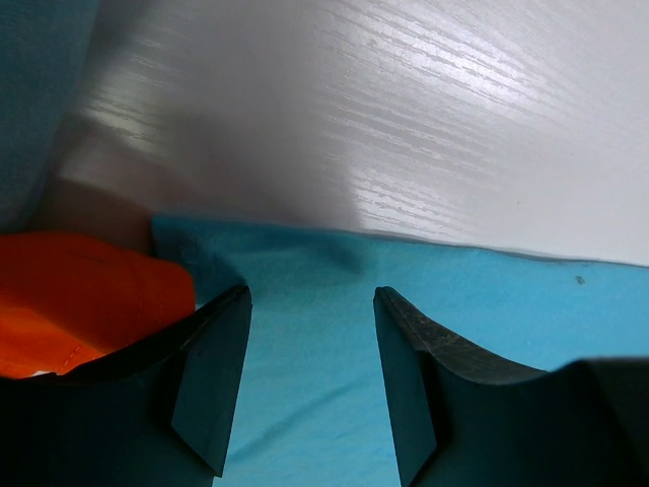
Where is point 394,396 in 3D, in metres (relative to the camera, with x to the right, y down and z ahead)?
(0.019, 0.041, 0.111)

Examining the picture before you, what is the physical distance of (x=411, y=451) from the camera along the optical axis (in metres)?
0.09

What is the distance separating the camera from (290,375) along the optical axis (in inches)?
7.53

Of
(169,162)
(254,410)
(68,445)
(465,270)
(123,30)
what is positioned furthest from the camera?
(254,410)

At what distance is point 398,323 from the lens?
10.5 centimetres

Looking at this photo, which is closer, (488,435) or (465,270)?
(488,435)

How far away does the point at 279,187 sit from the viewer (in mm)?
131

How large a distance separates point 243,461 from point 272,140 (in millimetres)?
192

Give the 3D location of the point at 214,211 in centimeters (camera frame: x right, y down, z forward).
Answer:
(-3.8, -1.3, 13.2)

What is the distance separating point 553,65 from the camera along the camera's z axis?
0.404 ft

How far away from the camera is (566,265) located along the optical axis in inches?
7.13

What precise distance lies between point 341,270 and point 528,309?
0.344 ft

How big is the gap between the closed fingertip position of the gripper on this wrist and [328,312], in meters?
0.03

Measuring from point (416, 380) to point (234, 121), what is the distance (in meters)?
0.09

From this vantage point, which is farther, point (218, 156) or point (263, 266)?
point (263, 266)

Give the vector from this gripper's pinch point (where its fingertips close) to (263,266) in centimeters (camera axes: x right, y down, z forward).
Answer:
(-1.8, -1.0, 0.0)

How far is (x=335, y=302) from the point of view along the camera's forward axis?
0.17 meters

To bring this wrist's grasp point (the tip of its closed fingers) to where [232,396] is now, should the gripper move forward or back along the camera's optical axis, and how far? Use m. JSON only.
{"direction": "back", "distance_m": 0.026}

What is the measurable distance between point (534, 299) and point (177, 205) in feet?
0.55

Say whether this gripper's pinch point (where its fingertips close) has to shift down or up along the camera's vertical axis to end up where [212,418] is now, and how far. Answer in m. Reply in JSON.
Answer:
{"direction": "down", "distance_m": 0.028}

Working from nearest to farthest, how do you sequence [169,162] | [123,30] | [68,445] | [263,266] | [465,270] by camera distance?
[68,445] → [123,30] → [169,162] → [263,266] → [465,270]

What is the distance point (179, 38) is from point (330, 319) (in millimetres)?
118

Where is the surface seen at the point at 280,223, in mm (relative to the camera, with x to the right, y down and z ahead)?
(-16, -9, 139)

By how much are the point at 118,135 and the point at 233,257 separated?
0.05 metres

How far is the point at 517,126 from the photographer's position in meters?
0.13

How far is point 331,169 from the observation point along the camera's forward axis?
130 millimetres

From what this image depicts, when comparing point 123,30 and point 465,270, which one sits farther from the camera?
point 465,270
